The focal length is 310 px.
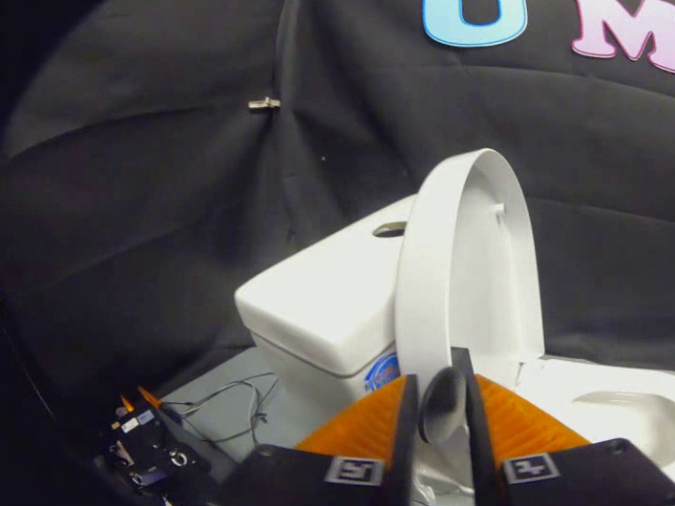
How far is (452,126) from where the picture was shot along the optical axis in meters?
0.696

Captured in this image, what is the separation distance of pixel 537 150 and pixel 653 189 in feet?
1.052

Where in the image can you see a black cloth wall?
(157,181)

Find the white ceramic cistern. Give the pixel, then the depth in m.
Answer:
(324, 301), 0.205 m

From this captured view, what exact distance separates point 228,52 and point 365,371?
3.616 ft

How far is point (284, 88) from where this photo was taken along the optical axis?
0.934 m

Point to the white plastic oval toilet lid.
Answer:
(464, 262)

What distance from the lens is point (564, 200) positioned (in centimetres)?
59.5

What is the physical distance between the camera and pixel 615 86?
39.6 cm

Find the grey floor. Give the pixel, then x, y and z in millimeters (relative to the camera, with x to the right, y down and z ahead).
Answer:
(225,399), at (-421, 538, 900)

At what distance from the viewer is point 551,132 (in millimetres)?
548

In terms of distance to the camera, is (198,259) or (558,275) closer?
(558,275)

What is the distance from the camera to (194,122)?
0.821 meters

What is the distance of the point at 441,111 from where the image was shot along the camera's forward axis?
694 millimetres

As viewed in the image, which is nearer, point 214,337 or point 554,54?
point 554,54

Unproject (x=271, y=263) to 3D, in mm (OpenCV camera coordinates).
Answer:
(-251, 46, 1161)

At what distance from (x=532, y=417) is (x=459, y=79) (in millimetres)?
822

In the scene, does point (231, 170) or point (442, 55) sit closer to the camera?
point (442, 55)

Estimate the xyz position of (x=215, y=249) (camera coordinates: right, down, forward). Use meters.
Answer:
(-0.420, -0.011, 1.006)

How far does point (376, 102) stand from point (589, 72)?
0.576m

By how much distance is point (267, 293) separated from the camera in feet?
0.752
